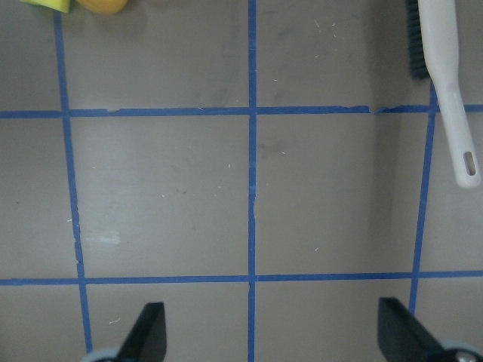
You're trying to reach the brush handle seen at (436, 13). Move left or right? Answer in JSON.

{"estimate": "right"}

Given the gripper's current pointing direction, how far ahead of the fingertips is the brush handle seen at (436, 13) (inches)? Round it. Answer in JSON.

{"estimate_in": 10}

